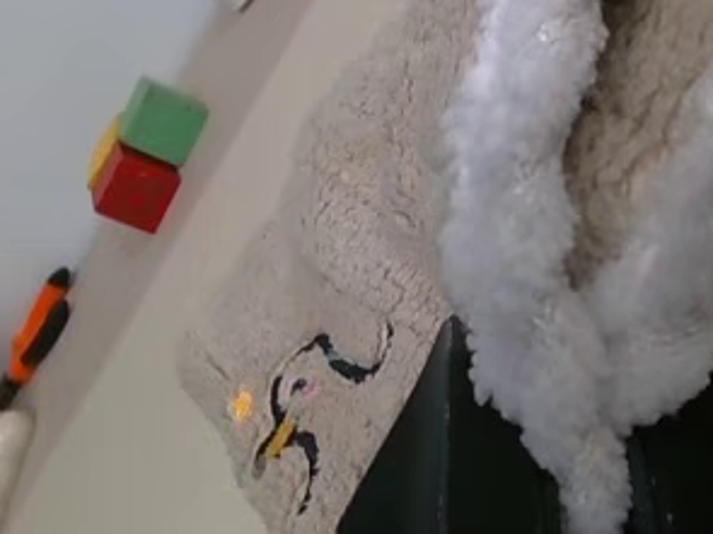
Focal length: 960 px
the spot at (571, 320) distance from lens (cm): 6.2
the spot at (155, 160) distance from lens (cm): 60.7
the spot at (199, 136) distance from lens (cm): 60.8
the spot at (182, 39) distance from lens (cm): 69.9
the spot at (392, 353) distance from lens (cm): 12.3
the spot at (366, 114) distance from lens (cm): 14.3
